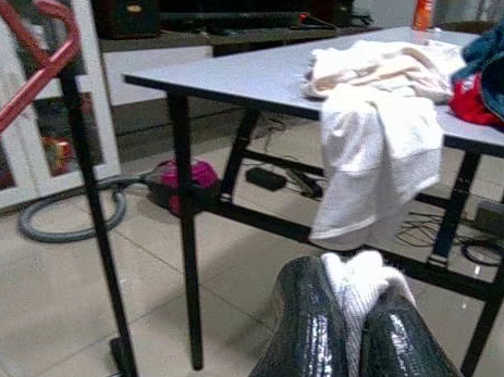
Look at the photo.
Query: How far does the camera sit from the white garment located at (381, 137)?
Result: 55.1 cm.
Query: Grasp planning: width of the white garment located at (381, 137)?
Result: 15.4 cm.
